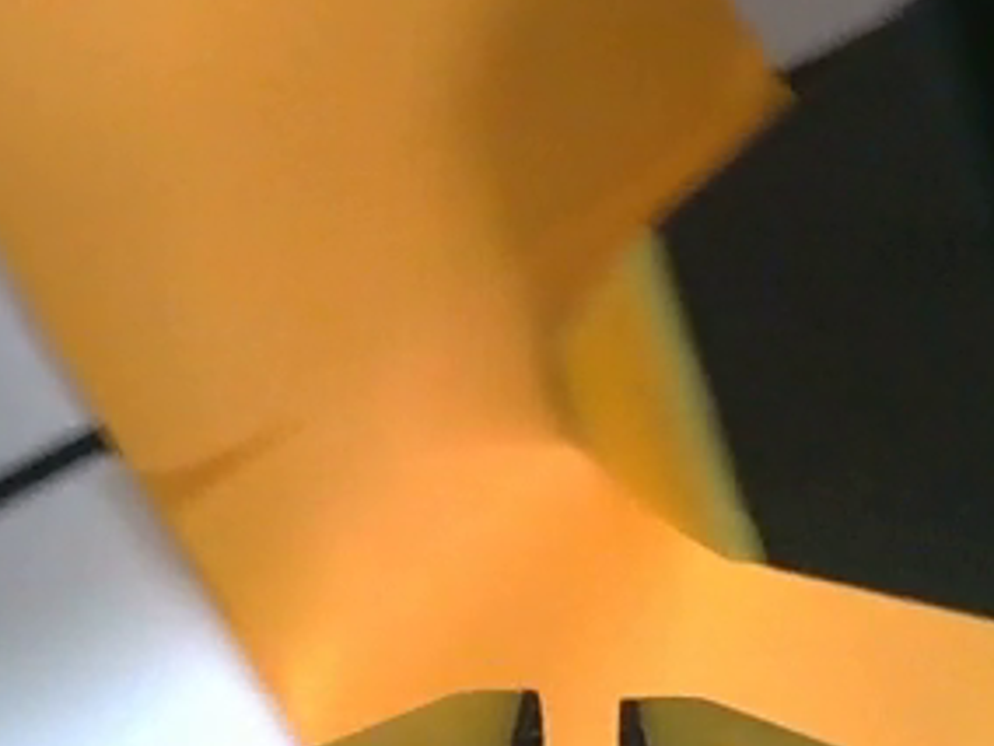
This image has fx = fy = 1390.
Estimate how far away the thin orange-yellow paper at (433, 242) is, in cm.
18.0
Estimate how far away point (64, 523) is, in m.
0.15
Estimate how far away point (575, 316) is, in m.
0.18
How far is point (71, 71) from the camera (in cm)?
16.3
